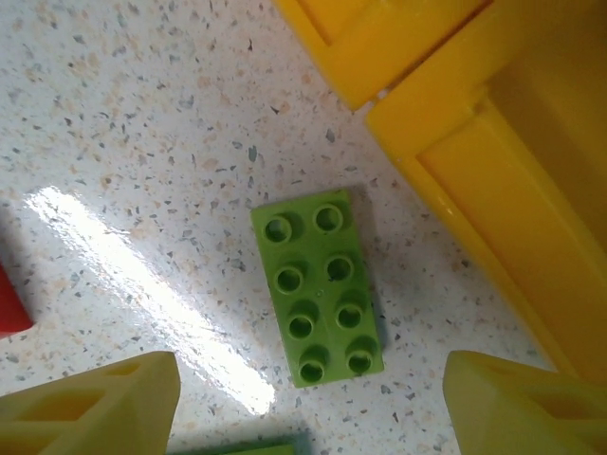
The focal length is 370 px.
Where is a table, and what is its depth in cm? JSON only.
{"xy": [114, 141], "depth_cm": 12.5}
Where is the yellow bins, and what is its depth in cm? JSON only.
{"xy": [474, 134], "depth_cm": 7.8}
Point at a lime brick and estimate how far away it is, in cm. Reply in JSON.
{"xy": [318, 289], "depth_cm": 12.0}
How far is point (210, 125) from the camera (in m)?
0.124
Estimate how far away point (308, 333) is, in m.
0.120
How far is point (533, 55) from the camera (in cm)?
11.5
